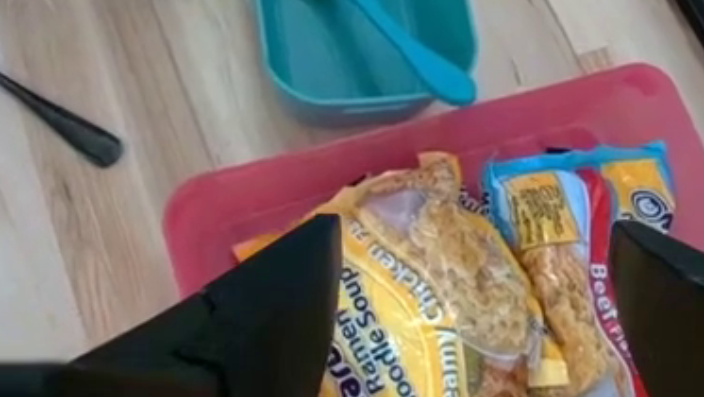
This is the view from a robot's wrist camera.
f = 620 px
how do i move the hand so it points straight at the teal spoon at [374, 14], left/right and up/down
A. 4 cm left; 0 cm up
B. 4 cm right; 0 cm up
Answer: A. 4 cm left; 0 cm up
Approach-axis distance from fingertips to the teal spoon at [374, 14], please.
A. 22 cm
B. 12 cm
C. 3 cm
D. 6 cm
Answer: A. 22 cm
